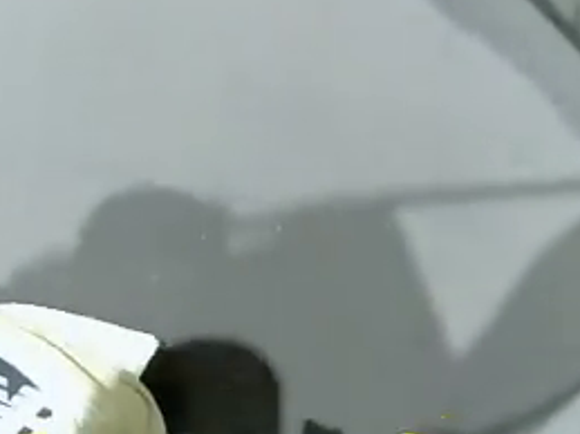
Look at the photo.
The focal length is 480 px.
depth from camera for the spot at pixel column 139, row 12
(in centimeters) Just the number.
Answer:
24
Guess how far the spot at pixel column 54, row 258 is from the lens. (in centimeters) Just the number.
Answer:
20
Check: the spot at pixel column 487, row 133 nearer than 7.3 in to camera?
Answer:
No.
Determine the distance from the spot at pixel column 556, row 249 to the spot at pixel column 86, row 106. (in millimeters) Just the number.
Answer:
297
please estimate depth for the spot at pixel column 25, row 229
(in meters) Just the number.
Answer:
0.20
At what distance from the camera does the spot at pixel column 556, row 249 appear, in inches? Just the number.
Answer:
11
